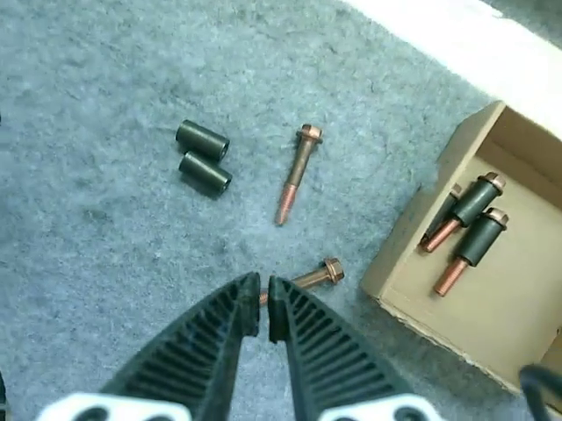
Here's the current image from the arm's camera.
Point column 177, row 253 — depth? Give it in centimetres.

28.5

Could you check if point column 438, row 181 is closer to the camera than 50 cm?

Yes.

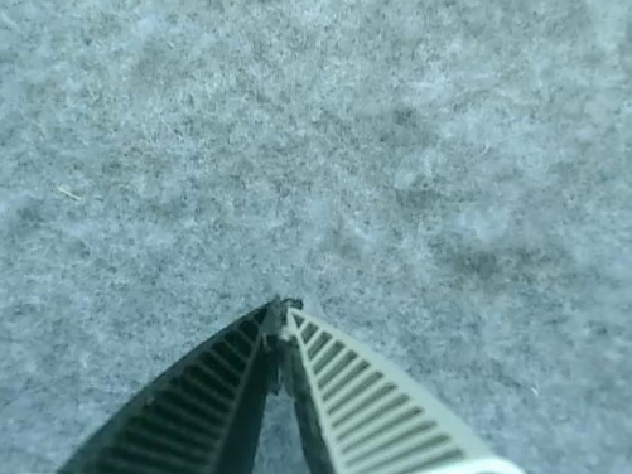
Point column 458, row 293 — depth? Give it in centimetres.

13.9

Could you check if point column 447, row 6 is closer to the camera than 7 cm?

No.

